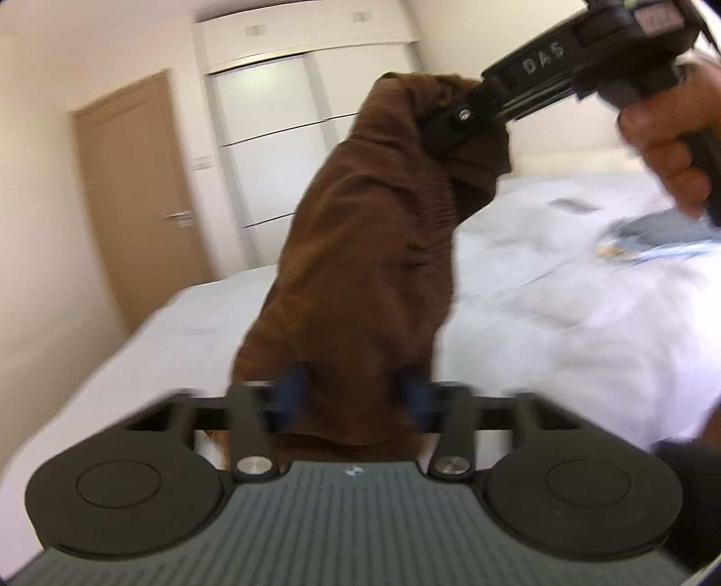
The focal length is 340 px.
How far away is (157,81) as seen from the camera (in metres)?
1.797

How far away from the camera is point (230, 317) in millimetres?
780

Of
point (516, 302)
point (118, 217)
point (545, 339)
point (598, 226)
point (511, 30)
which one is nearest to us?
point (545, 339)

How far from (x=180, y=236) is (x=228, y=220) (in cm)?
36.9

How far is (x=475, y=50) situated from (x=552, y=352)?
92.76 inches

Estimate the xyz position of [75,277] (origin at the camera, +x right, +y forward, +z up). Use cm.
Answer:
(-182.1, 160.0, 7.5)

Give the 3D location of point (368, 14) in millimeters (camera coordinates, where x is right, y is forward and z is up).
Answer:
(107, 2097, 2317)

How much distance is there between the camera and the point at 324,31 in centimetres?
206.1

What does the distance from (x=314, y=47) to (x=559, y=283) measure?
2532 millimetres

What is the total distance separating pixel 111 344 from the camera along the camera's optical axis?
1871 mm

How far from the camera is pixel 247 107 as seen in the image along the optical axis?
2.115m

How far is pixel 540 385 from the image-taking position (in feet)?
1.016

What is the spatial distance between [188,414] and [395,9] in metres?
3.253

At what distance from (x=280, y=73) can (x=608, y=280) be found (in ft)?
8.279

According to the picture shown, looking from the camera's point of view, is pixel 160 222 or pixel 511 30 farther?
pixel 160 222

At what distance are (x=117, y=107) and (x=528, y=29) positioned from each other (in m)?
2.843

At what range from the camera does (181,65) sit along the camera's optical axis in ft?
5.993

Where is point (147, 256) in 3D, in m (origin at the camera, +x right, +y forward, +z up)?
(-1.508, 2.065, 0.239)

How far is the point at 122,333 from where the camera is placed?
2073 mm

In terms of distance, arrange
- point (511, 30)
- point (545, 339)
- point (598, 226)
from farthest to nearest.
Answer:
1. point (511, 30)
2. point (598, 226)
3. point (545, 339)

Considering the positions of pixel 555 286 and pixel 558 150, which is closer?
pixel 555 286

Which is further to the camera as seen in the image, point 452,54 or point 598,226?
point 452,54

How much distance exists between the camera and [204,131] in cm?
202.4
